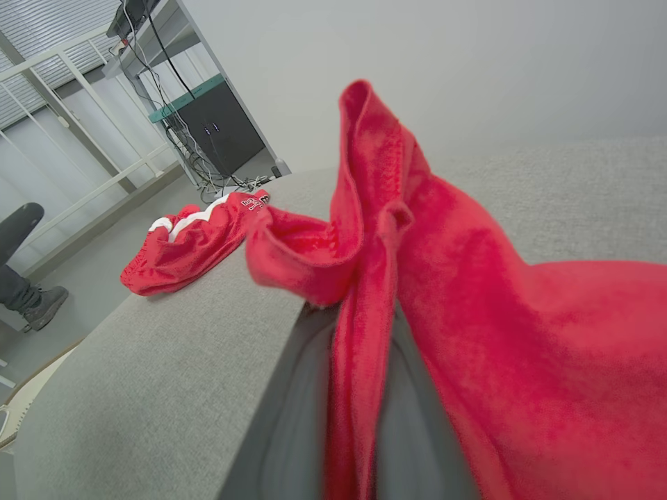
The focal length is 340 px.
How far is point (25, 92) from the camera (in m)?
2.253
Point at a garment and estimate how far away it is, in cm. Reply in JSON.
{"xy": [194, 237], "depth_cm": 37.3}
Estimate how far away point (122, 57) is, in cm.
151.6
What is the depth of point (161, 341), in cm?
30.7
